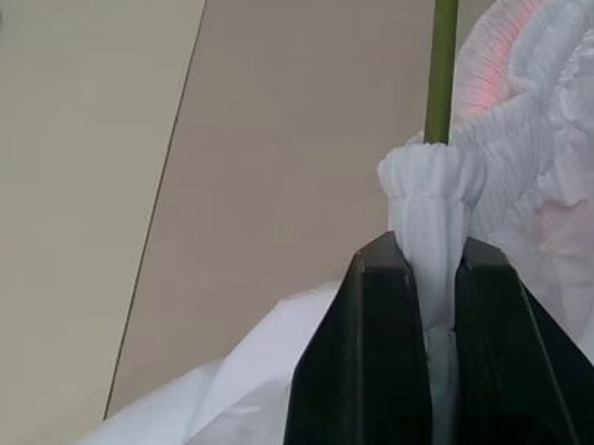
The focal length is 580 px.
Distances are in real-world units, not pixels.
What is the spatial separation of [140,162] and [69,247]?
0.061 meters

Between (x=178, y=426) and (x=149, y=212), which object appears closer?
(x=178, y=426)

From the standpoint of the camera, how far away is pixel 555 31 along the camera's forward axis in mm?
143

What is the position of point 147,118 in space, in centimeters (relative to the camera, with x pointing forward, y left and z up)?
(36.4, 9.0, 6.4)

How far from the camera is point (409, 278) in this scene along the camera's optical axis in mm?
74

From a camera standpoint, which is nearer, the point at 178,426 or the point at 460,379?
the point at 460,379

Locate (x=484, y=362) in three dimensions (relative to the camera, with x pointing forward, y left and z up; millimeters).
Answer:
(64, -21, -16)

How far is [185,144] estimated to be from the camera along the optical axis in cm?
34.2

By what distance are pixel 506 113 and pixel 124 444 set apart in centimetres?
17.0

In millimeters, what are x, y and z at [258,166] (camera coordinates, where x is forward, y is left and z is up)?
(315, 20, 30)

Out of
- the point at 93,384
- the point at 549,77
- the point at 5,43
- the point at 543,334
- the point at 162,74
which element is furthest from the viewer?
the point at 5,43

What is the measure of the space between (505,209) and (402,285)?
5.8 centimetres

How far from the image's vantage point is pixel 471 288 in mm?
72

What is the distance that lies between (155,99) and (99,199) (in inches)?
2.85

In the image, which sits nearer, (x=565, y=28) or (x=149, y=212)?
(x=565, y=28)

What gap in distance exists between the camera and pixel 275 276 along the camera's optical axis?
10.95 inches

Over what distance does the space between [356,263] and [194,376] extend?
0.493 feet

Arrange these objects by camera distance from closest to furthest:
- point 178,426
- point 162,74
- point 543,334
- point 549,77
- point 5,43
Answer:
point 543,334 → point 549,77 → point 178,426 → point 162,74 → point 5,43

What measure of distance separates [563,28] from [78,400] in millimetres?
259

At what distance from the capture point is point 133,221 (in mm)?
328

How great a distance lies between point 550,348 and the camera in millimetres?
65

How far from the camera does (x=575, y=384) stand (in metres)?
0.061

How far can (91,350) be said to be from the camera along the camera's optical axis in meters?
0.295
